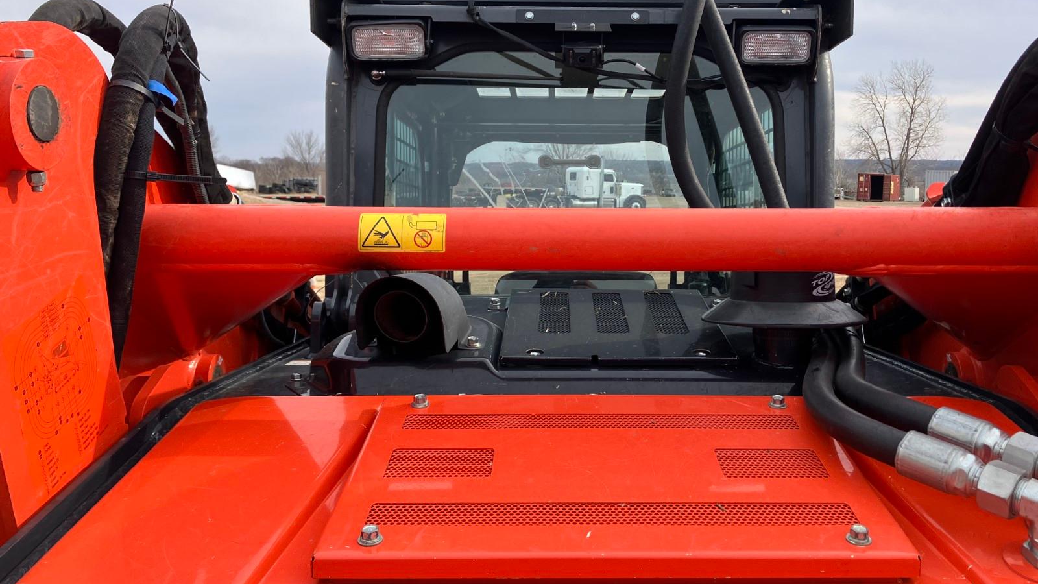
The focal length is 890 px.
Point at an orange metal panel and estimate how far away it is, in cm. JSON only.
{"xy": [606, 494], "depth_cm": 112.9}
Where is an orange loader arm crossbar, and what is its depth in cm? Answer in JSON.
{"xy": [327, 239], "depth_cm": 127.7}
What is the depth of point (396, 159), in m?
1.865
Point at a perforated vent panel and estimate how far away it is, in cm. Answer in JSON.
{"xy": [611, 515], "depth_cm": 108.8}
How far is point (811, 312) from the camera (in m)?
1.484
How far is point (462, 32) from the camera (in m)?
1.778
